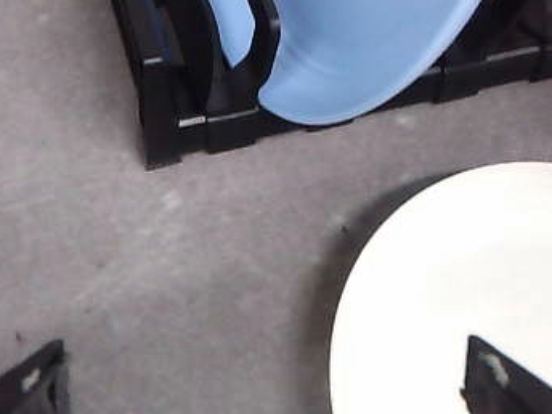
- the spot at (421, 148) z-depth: 0.36 m
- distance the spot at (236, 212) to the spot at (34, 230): 0.09 m
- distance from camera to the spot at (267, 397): 0.30 m
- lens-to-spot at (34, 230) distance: 0.32 m
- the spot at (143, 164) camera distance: 0.34 m
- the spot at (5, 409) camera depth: 0.10 m
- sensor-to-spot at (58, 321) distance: 0.30 m
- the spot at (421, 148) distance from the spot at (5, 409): 0.29 m
